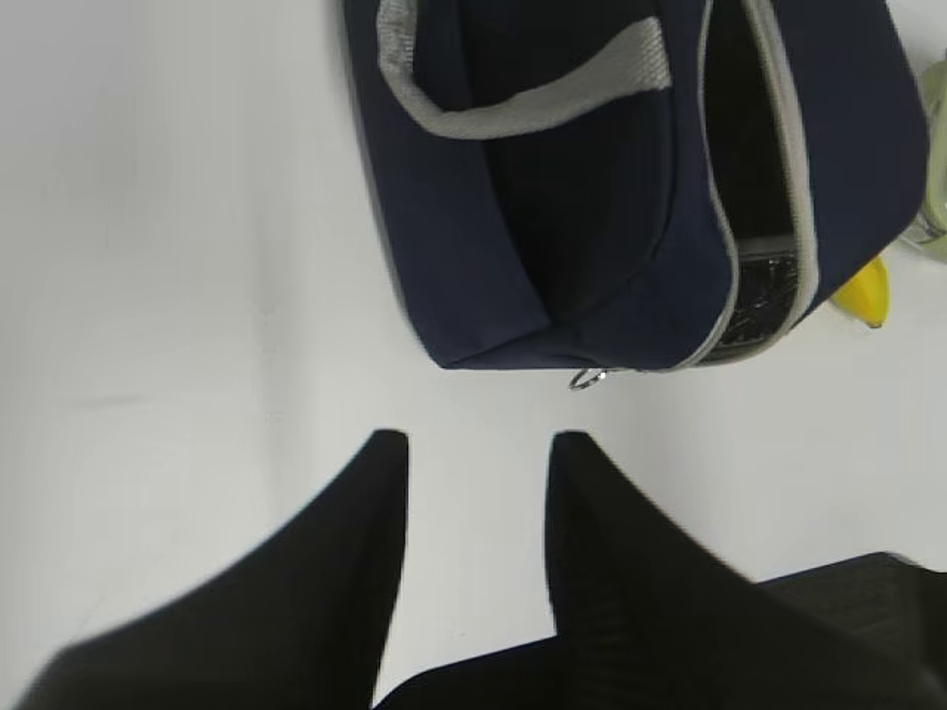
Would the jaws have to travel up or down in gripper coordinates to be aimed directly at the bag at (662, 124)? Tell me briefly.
It's up.
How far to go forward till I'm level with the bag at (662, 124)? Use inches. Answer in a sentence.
The gripper's remaining advance to be level with the bag at (662, 124) is 4.1 in.
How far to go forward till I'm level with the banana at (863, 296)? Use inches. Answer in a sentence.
The gripper's remaining advance to be level with the banana at (863, 296) is 10.7 in.
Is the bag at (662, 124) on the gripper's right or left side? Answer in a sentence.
To grasp the bag at (662, 124), the jaws have to slide right.
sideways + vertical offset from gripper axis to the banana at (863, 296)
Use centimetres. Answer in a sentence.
It's 20.3 cm right and 4.7 cm down in the gripper's frame.
